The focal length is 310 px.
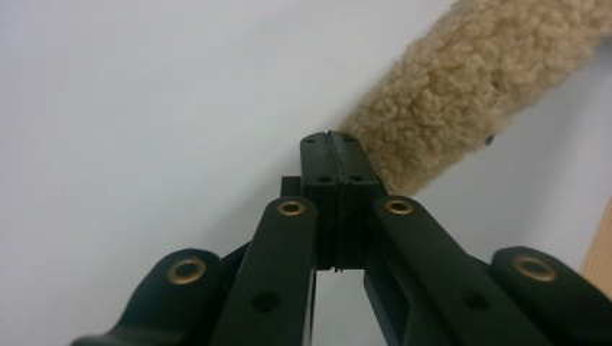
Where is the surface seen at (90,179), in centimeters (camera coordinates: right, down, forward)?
(-11.0, 0.3, 15.8)

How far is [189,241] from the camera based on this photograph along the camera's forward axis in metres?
0.147

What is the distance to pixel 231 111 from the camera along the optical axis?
0.634 feet

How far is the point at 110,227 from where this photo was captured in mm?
146

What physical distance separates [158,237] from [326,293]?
0.083 metres

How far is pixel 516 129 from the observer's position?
21.4 cm

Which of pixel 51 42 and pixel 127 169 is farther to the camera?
pixel 51 42

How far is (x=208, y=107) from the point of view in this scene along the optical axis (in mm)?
193

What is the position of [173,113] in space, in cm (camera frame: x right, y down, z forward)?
(-7.9, -3.6, 18.7)

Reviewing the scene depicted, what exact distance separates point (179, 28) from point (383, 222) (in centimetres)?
22.7

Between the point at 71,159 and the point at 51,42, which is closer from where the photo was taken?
the point at 71,159

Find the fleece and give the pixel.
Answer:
[468,87]

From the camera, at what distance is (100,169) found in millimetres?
162

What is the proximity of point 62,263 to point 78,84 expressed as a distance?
11.3cm

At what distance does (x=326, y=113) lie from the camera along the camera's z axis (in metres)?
0.201

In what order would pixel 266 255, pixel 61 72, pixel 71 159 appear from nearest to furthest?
1. pixel 266 255
2. pixel 71 159
3. pixel 61 72

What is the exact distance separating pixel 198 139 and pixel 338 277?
4.25 inches

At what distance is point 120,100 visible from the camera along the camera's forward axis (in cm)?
18.8
